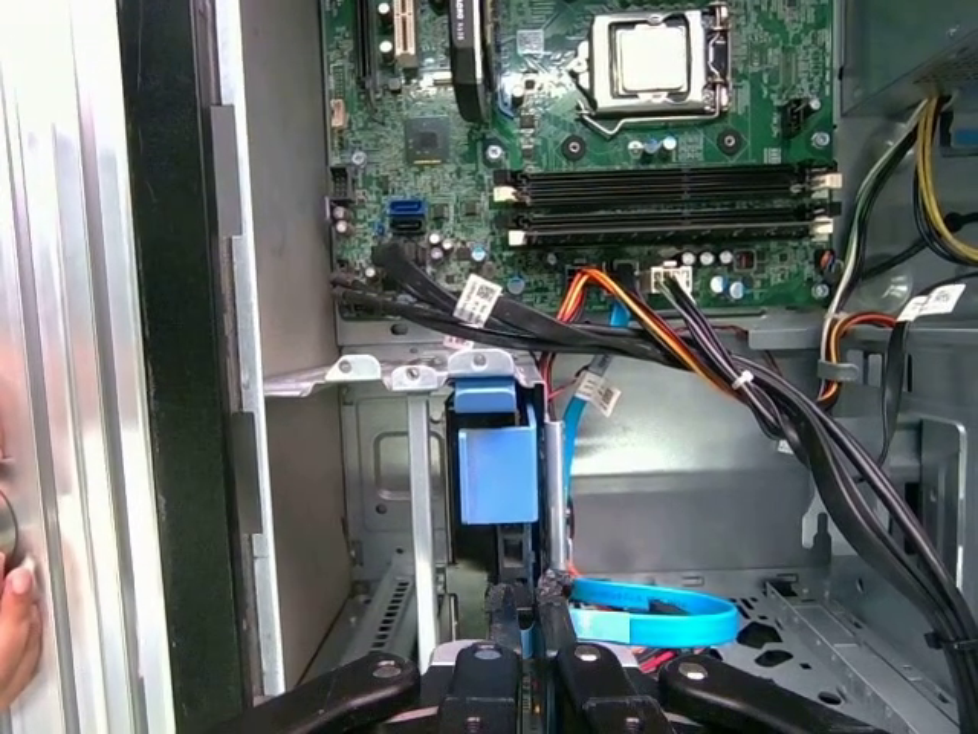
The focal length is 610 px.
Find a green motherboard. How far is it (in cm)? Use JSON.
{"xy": [402, 141], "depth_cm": 29.5}
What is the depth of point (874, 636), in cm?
27.1
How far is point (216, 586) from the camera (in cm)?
15.1
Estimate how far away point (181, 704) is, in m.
0.153
